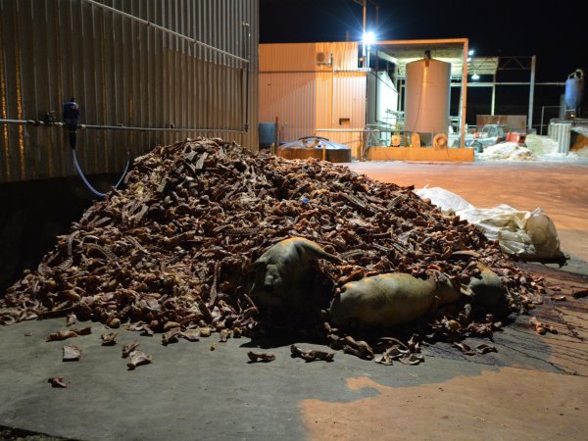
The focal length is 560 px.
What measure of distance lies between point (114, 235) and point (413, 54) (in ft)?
82.0

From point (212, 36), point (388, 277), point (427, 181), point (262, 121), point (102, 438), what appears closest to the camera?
point (102, 438)

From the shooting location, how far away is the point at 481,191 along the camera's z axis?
12.8 metres

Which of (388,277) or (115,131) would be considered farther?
(115,131)

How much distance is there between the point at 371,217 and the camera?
596cm

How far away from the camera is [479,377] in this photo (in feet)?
12.7

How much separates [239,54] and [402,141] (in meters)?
18.4

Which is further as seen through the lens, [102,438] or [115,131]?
[115,131]

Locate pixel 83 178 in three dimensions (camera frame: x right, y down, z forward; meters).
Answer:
(-2.38, -0.47, 6.39)

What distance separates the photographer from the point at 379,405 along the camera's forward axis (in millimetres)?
3366

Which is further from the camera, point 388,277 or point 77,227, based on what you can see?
point 77,227

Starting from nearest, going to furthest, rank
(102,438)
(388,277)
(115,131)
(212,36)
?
1. (102,438)
2. (388,277)
3. (115,131)
4. (212,36)

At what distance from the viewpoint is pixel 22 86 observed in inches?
221

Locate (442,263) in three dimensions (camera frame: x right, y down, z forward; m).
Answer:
(1.37, 0.39, 5.14)

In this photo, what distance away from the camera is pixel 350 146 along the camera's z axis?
2785 centimetres

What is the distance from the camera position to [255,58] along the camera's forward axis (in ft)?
37.3

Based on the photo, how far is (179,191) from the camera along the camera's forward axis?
6.52m

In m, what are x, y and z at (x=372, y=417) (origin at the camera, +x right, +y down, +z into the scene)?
(0.45, 1.14, 3.20)

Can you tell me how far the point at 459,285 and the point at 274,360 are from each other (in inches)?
75.3

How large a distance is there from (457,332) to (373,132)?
2390cm

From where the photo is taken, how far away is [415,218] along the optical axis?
6293 millimetres

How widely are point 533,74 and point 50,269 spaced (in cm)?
3443

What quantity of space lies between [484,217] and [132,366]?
564 cm
